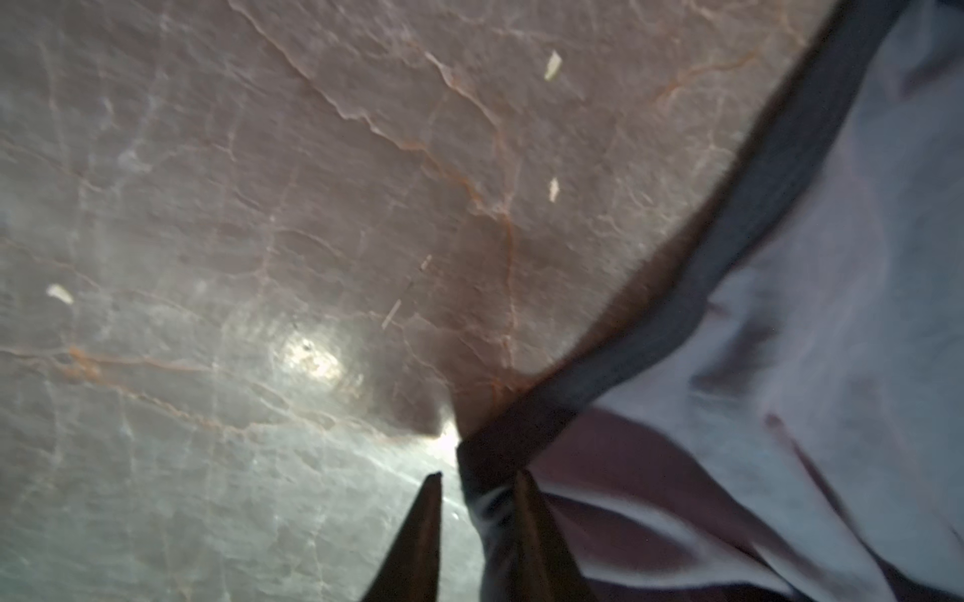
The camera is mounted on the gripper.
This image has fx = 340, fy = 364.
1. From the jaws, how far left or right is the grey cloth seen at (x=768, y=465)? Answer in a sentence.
Relative to the jaws, the side-to-side position of the grey cloth seen at (x=768, y=465) is 9.8 cm to the right.
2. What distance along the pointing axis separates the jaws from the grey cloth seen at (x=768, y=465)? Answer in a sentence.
Ignoring sideways offset, the grey cloth seen at (x=768, y=465) is ahead of the fingertips along the gripper's pointing direction by 1.5 cm.
